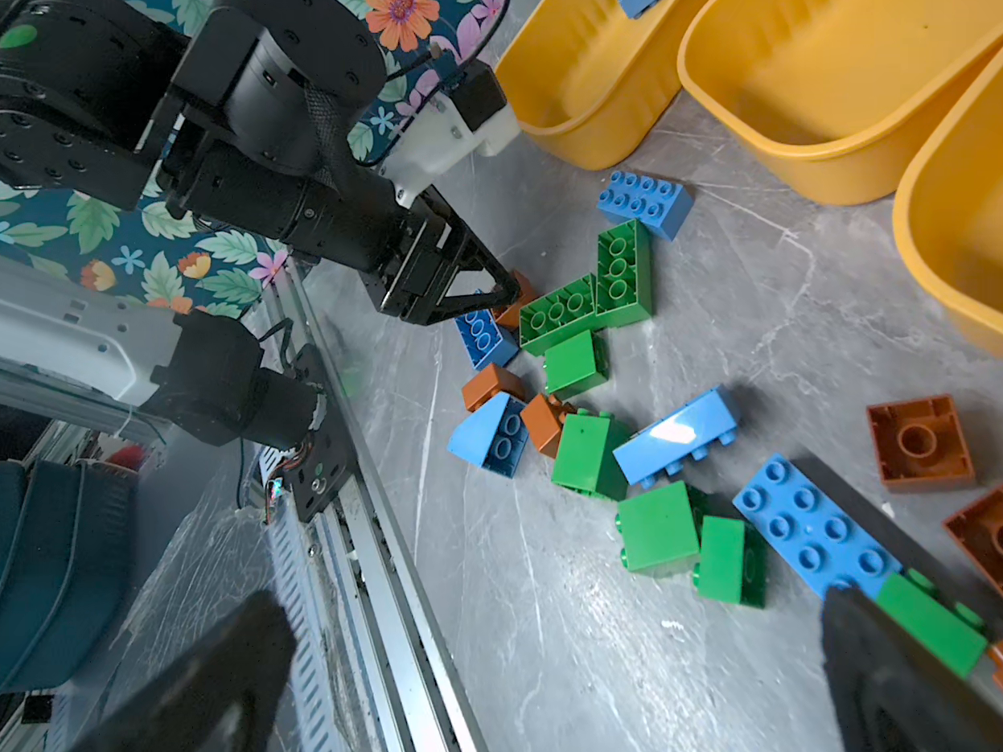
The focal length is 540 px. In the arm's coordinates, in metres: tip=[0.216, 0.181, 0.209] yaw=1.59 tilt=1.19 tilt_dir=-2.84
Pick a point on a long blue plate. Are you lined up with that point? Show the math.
Long blue plate: at (812, 526)
Going straight down, the gripper lands at: (817, 678)
Gap right in the picture ≈ 0.018 m
Gap up in the picture ≈ 0.051 m
Picture right, in the arm's axes = (cos(yaw), sin(yaw)) = (cos(1.59), sin(1.59)) = (-0.019, 1.000)
Picture up, in the arm's axes = (-sin(yaw), cos(yaw)) = (-1.000, -0.019)
Move = gap right × picture right + gap up × picture up = 0.018 × (-0.019, 1.000) + 0.051 × (-1.000, -0.019) = (-0.051, 0.017) m
New position = tip + move = (0.216, 0.181) + (-0.051, 0.017) = (0.165, 0.198) m
Length of the move = √((-0.051)² + 0.017²) = 0.054 m
Lined up (within 0.02 m)? 0.054 ≥ 0.02, so no
